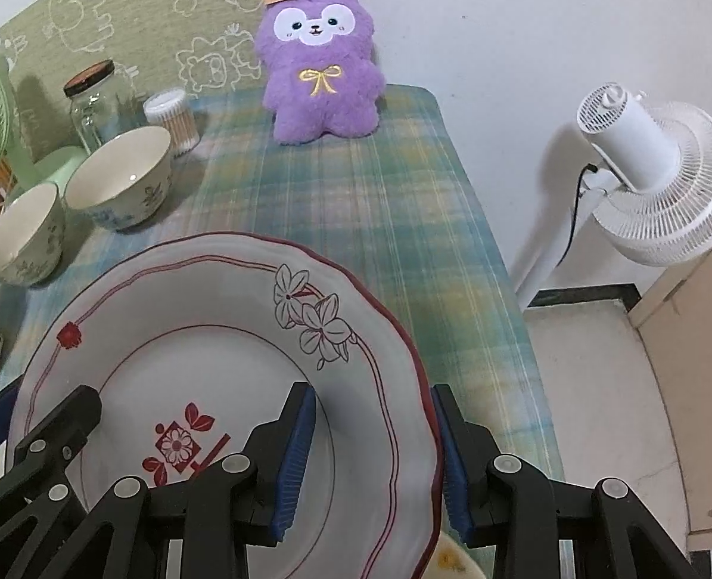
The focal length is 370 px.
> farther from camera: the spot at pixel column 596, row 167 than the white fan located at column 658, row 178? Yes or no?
yes
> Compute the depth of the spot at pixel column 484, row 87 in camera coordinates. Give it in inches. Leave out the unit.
19.0
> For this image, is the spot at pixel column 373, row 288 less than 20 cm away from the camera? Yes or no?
no
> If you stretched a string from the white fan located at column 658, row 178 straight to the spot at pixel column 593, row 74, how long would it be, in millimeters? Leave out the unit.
218
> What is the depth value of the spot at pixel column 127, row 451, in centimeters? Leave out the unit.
11.9
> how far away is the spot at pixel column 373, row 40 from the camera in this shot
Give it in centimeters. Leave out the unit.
42.2
